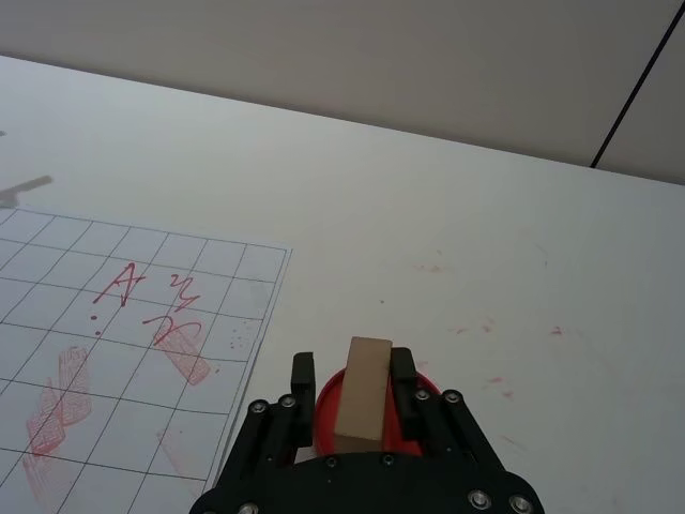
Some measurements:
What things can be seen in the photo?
A black gripper, a tan wooden-looking block, a round red object, and a gridded sheet of paper with red marks are on or above a white table.
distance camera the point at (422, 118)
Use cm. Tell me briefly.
Close to 44.0 cm.
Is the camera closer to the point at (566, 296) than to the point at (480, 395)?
no
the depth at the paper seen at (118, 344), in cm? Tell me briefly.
The camera is 23.3 cm from the paper seen at (118, 344).
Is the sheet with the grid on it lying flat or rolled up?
Lying flat
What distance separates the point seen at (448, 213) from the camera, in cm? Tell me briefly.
Depth: 33.7 cm.
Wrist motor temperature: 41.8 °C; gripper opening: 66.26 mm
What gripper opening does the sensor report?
The sensor reports a gripper opening of 66.26 mm.
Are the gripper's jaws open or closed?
Partly open, with a block between them
